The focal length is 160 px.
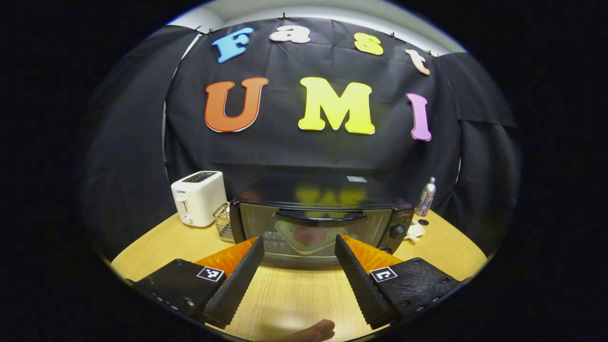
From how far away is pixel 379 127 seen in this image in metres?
0.627

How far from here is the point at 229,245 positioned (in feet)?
1.104

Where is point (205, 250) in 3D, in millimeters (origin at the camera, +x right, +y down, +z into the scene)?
(-258, 230, 294)

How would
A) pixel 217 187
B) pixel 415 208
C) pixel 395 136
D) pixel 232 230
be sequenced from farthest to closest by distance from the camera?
pixel 395 136
pixel 415 208
pixel 217 187
pixel 232 230

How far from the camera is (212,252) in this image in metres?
0.292

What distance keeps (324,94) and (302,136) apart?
0.253 m

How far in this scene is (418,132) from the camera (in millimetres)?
609

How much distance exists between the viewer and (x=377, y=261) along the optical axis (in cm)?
8.5

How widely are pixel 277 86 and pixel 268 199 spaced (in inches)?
23.83

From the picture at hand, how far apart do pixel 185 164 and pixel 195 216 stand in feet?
1.450

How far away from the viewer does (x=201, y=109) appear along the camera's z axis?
0.560 m

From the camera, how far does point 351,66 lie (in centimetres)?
56.3

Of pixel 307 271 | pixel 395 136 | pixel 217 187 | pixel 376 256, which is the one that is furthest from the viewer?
pixel 395 136

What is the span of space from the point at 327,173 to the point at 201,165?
1.989 ft

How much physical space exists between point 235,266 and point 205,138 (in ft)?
2.331

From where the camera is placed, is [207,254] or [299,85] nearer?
[207,254]

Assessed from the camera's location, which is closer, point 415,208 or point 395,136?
point 415,208

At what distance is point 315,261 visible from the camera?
0.265 metres

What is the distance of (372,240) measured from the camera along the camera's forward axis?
241 millimetres

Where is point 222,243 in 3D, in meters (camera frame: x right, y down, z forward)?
(-0.221, 0.220, 0.337)

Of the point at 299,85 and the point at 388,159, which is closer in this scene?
the point at 299,85

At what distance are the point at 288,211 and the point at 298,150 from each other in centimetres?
45.7

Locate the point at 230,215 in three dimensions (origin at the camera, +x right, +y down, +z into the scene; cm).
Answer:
(-12.2, 8.1, 23.0)
